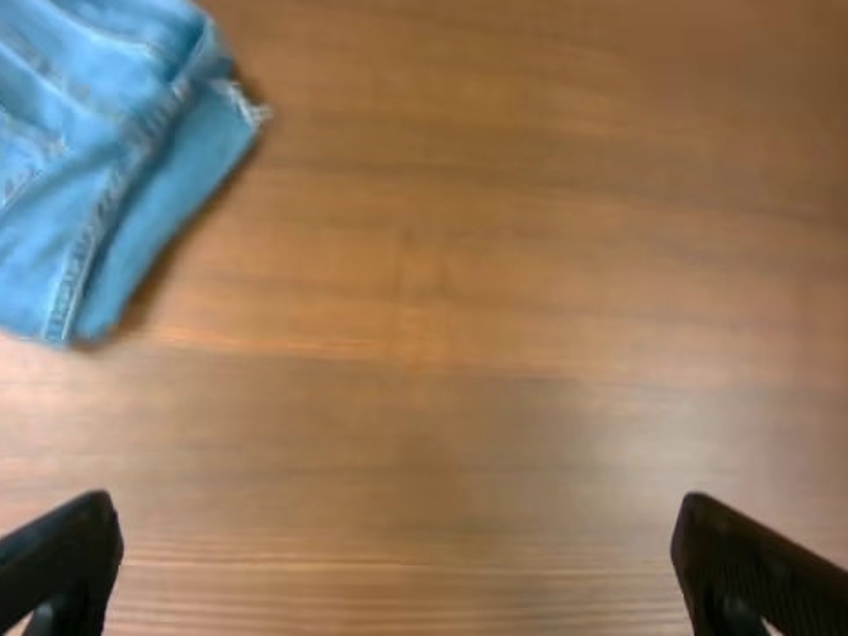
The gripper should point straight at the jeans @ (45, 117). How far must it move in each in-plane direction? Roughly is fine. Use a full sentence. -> For a straight-on approach to the jeans, shift the end effector 22 centimeters left and 3 centimeters up.
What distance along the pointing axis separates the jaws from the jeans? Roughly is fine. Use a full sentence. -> Moving straight along its axis, the tool tip reaches the level of the jeans after 29 centimeters.
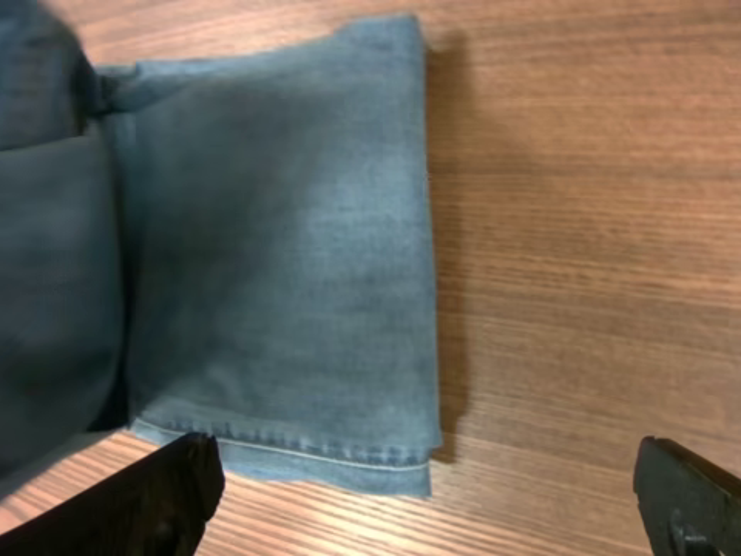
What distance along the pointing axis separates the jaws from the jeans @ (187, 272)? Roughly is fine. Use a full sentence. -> Moving straight along its axis, the tool tip reaches the level of the jeans after 18 centimeters.
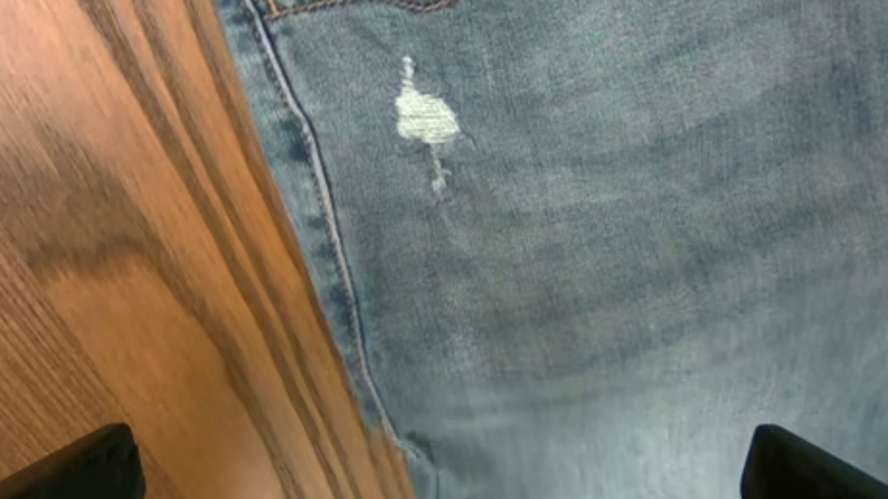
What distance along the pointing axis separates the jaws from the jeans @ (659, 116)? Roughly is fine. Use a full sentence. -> Moving straight along its axis, the tool tip reaches the level of the jeans after 13 centimeters.
